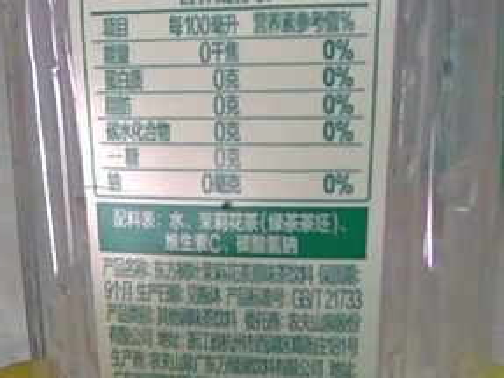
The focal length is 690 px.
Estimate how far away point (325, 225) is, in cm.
7.1
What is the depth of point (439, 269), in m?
0.073
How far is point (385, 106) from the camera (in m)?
0.069
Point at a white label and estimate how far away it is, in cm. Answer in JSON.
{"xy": [236, 7], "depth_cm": 6.9}
